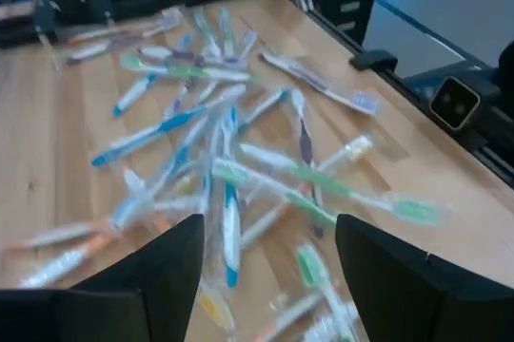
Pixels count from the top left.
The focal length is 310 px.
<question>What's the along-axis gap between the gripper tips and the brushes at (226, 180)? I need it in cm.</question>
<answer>14.4</answer>
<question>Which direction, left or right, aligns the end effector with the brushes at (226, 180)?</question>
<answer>left</answer>
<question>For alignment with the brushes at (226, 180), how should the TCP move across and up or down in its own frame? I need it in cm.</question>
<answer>left 2.9; down 3.8</answer>
